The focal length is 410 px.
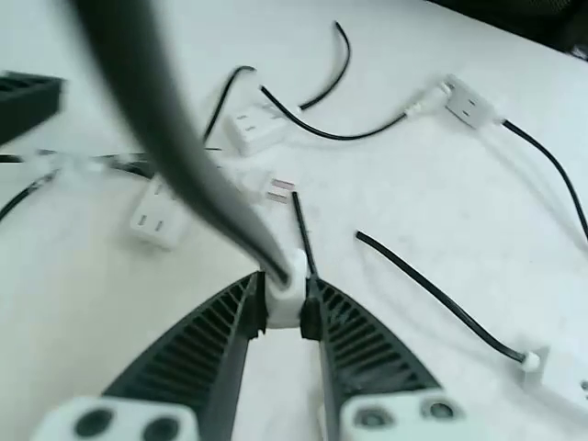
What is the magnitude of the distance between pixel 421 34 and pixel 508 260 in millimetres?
209

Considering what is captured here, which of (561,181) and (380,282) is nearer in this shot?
(380,282)

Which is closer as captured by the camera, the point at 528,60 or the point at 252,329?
the point at 252,329

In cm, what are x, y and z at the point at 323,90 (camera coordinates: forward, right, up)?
(32.7, 1.7, 10.3)

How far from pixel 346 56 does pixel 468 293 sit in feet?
0.69

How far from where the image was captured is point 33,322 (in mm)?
237

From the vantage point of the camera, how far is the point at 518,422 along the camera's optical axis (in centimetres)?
23.5

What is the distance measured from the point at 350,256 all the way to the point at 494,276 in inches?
3.75

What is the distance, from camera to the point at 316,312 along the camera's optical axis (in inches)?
4.59

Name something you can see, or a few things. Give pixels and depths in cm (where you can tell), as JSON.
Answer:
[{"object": "thick black cable", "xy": [164, 119]}, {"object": "white plug", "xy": [284, 291], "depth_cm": 11.9}]

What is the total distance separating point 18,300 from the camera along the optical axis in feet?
0.79

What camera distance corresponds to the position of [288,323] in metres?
0.13

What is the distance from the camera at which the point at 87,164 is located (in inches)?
10.93

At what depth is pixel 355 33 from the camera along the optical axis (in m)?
0.36

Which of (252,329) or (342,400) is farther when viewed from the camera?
(252,329)

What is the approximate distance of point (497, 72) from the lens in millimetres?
349

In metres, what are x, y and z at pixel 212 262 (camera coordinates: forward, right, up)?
(0.260, -0.056, -0.026)
